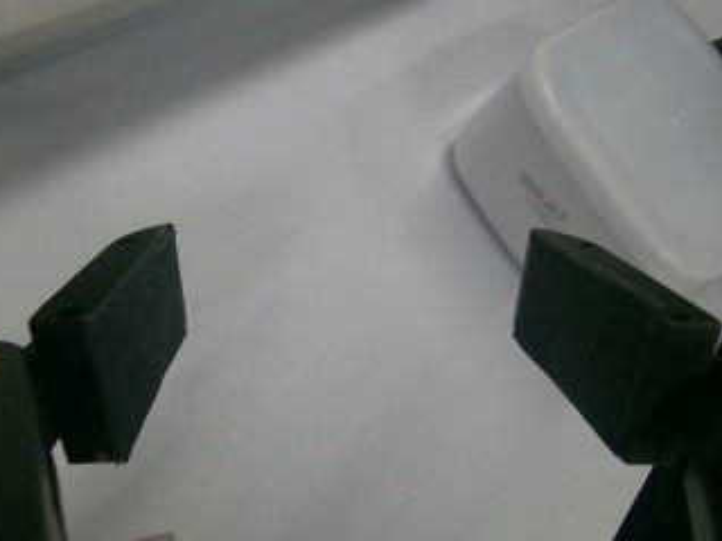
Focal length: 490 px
Tell me how far into the scene the spot at pixel (x=332, y=427) sits, measured from the camera. In meters, please. Use a full sentence. From where the picture was taken, the spot at pixel (x=332, y=427) is about 0.18 m away.
Depth estimate for the spot at pixel (x=626, y=366), please. In meters, please. Use a full sentence. From where the picture was taken, the spot at pixel (x=626, y=366) is about 0.08 m away.
Need depth of the spot at pixel (x=344, y=167) from the camera. In meters, please. Use a full sentence. From where the picture was taken, the spot at pixel (x=344, y=167) is about 0.22 m away.
For this image, determine the depth of the spot at pixel (x=134, y=287). In meters, please. Tell me briefly. The depth of the spot at pixel (x=134, y=287) is 0.08 m.
the depth at the spot at pixel (x=210, y=82)? In meters, please. Use a full sentence. The spot at pixel (x=210, y=82) lies at roughly 0.20 m from the camera.
So how far away from us is the spot at pixel (x=226, y=355) in this picture? In meters, please. Use a full sentence. The spot at pixel (x=226, y=355) has a depth from the camera of 0.17 m.
What's the depth to the spot at pixel (x=499, y=515)? In meters, please. Use a full sentence. The camera depth at the spot at pixel (x=499, y=515) is 0.20 m.
